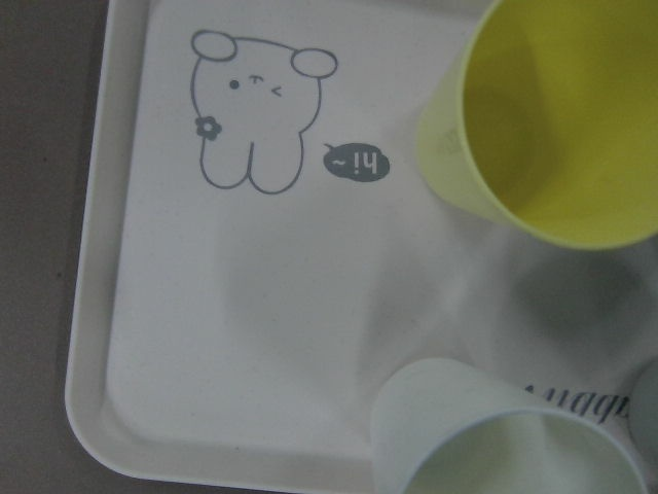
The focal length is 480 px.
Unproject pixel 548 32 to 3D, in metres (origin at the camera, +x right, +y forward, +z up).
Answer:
(0.072, 0.157, 0.072)

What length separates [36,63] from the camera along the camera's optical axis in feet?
0.63

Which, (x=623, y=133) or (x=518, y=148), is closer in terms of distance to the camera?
(x=623, y=133)

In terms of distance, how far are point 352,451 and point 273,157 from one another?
13.3 cm

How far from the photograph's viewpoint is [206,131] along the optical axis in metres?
0.20

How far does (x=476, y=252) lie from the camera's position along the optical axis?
0.689 ft

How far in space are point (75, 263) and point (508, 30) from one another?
186mm

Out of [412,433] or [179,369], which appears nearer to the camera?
[412,433]

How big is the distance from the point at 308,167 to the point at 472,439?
5.35 inches

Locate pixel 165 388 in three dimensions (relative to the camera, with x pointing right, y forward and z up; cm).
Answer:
(-7.0, 20.4, -5.9)

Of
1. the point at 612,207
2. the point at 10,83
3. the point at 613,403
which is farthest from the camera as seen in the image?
the point at 613,403

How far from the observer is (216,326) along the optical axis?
0.20m

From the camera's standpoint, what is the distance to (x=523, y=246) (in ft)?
0.69

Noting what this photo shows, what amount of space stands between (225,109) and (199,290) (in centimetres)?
7.6

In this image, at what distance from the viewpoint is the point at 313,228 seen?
0.20 meters

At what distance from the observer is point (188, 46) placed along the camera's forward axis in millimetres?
194

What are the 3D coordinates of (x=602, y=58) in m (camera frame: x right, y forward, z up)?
(0.090, 0.157, 0.063)

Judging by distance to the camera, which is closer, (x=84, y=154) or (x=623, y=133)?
(x=623, y=133)

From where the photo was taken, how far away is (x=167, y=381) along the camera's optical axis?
8.02 inches

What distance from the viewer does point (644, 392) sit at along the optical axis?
0.21m

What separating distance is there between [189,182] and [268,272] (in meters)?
0.05

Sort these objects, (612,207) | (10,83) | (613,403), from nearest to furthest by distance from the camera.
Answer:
(612,207), (10,83), (613,403)
